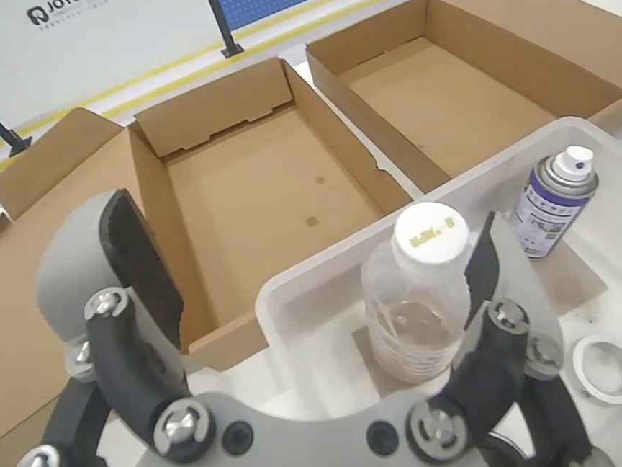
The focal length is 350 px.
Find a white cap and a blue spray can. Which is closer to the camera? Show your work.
White cap: at (431, 234), depth: about 13.7 cm
Blue spray can: at (555, 202), depth: about 24.3 cm
Depths: 13.7 < 24.3
Closer: white cap
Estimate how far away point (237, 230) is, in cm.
38.4
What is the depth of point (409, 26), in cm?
53.0
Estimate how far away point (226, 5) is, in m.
2.198
